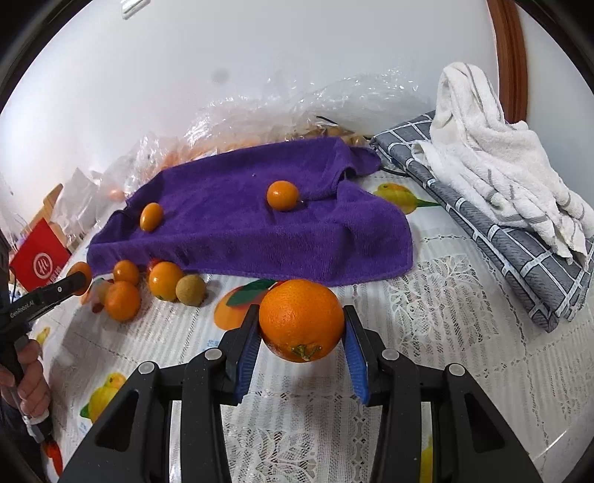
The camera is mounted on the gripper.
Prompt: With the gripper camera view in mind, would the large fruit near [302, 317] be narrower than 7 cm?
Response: yep

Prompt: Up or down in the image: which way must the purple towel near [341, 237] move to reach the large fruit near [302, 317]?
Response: down

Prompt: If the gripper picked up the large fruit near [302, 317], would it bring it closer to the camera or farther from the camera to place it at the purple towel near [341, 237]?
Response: farther

